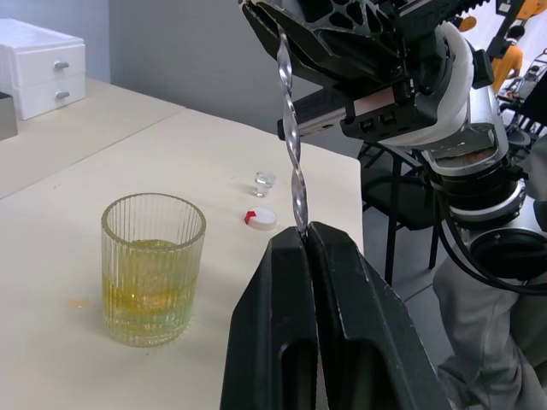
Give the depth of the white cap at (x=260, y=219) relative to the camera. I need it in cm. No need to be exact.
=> Roughly 42cm from the viewpoint.
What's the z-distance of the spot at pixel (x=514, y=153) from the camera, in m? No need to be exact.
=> I'd say 0.26m.
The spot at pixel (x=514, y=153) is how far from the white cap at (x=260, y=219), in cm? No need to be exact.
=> 27cm or so.
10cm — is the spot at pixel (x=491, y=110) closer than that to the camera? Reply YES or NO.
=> NO.
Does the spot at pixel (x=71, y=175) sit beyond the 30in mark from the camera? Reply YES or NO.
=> NO.
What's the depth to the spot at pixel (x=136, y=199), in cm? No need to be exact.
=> 26cm or so.
